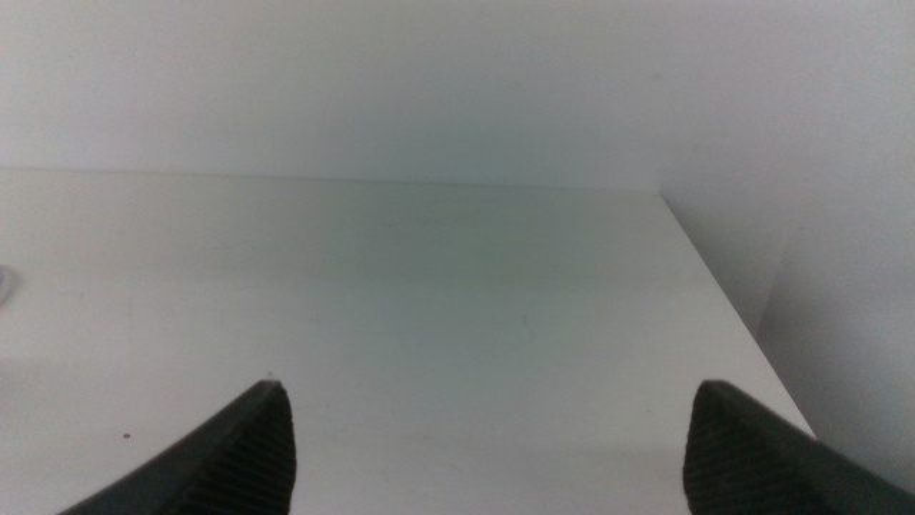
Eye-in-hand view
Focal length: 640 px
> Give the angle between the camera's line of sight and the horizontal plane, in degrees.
28
